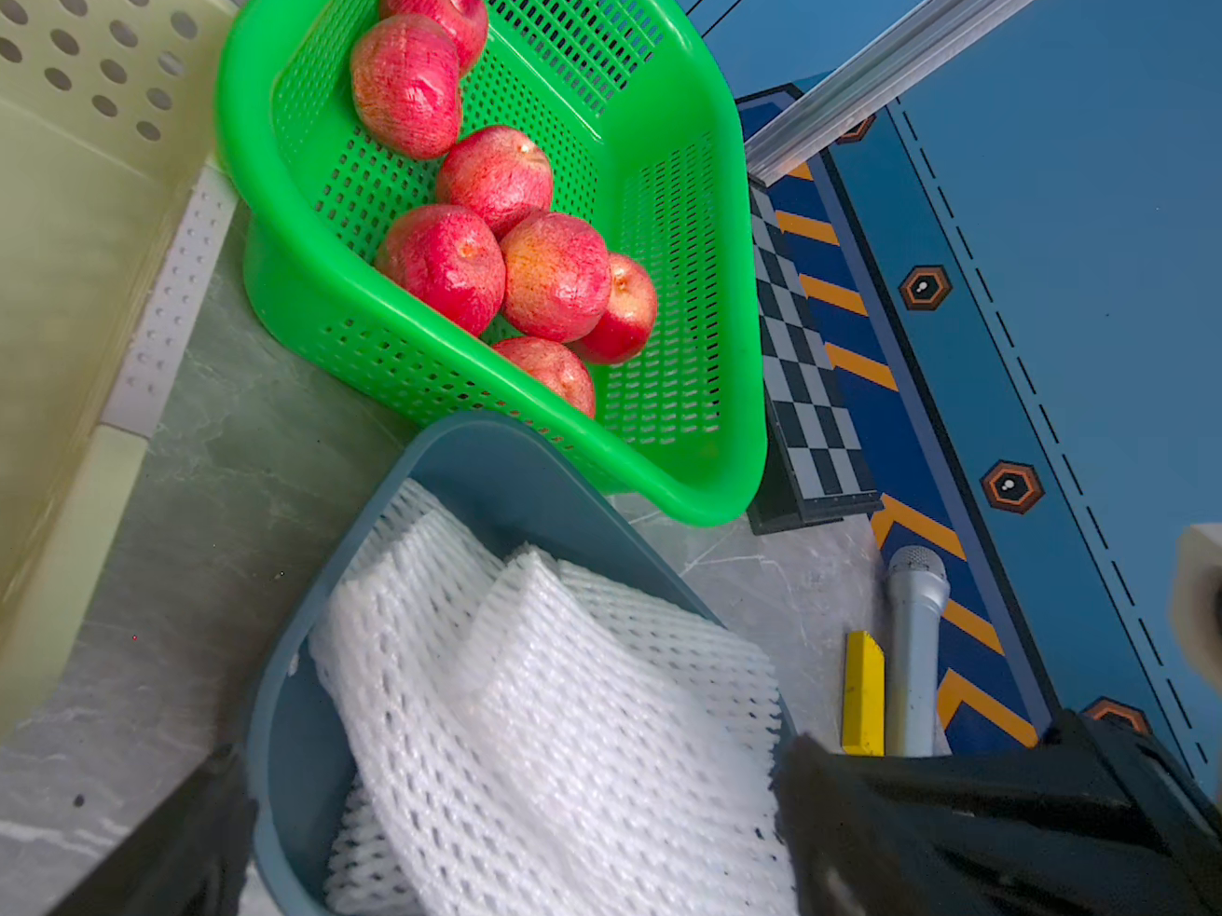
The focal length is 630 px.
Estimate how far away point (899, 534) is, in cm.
64.0
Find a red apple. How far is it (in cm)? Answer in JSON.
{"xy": [402, 59], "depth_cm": 30.0}
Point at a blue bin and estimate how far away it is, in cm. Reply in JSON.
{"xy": [501, 478], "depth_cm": 25.9}
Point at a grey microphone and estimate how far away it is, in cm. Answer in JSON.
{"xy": [917, 586], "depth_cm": 53.5}
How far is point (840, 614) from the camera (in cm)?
50.0
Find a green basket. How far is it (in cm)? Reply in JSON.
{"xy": [594, 70], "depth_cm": 47.1}
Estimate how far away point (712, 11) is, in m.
0.562
